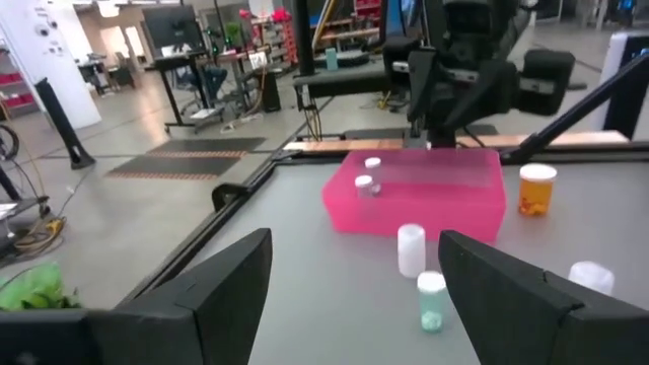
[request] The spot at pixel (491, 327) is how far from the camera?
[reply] 7.9 centimeters
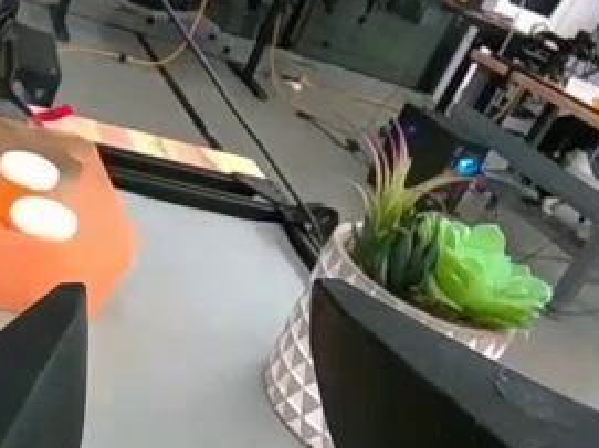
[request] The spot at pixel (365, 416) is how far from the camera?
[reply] 9.2 centimeters
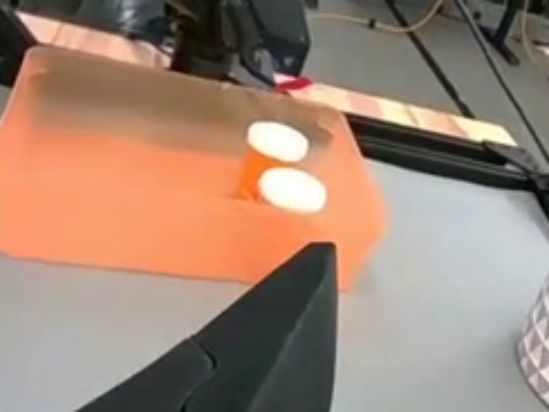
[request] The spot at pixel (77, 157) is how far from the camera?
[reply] 58.0 centimeters
